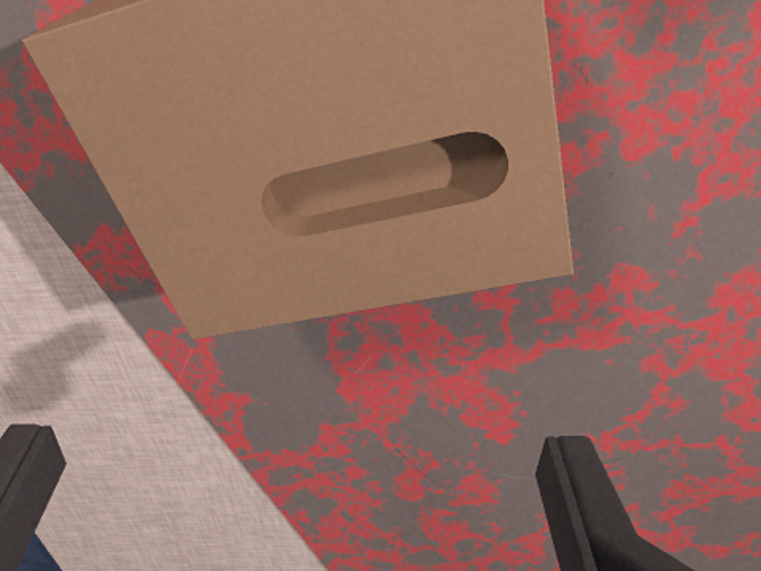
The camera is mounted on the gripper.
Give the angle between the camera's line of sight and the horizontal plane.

53 degrees.

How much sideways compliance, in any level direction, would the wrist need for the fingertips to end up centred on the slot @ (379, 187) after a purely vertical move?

0.8 inches.

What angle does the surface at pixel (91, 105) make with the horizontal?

0 degrees.

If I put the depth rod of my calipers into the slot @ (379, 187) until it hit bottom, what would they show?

0.4 inches.

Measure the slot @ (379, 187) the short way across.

0.7 inches.

